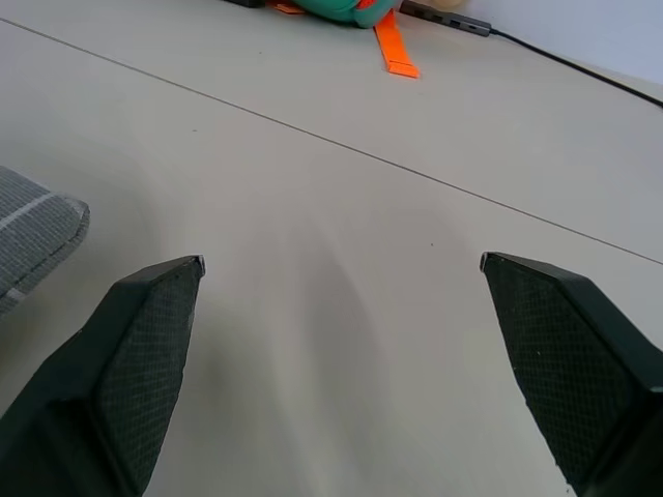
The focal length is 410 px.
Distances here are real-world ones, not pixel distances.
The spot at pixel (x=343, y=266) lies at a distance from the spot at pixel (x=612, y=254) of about 7 inches.
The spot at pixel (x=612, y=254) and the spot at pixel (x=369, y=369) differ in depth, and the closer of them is the spot at pixel (x=369, y=369).
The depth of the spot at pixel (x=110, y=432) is 2 inches.
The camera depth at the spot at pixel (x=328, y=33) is 15 inches.
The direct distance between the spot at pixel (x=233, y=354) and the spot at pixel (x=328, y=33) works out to 13 inches.
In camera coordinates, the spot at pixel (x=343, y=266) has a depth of 7 inches.
